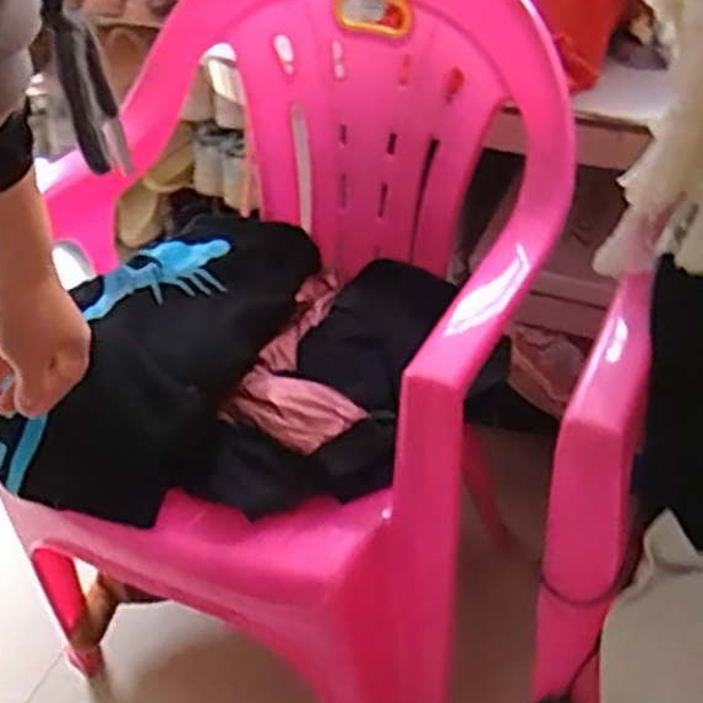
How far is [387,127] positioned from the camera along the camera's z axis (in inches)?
38.80

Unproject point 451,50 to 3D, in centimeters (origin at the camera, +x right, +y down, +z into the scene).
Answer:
(10.7, -31.5, 89.2)

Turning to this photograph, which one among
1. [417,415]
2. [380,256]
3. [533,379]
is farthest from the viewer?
[533,379]

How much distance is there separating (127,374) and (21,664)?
1.490 ft

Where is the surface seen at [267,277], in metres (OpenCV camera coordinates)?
(-0.087, -0.086, 1.014)

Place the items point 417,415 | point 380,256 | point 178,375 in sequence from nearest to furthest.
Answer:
1. point 417,415
2. point 178,375
3. point 380,256

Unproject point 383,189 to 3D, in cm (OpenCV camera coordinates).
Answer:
(4.3, -18.9, 100.9)

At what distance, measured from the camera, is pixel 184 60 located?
1.044 m

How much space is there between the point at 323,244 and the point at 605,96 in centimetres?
37.2

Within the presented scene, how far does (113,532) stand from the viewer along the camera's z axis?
33.85 inches

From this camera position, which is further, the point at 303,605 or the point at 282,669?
the point at 282,669

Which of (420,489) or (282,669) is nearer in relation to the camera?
(420,489)

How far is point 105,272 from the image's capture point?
0.997m

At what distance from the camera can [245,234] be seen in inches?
41.94

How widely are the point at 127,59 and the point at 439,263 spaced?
865mm

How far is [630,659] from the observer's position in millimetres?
685

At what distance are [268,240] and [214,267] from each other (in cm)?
8.9

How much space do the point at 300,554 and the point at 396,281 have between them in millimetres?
340

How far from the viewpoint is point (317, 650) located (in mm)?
821

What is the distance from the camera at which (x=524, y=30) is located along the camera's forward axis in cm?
82.6

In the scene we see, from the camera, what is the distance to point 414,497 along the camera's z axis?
2.566ft

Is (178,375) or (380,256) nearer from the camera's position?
(178,375)

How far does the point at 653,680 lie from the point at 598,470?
0.597 ft
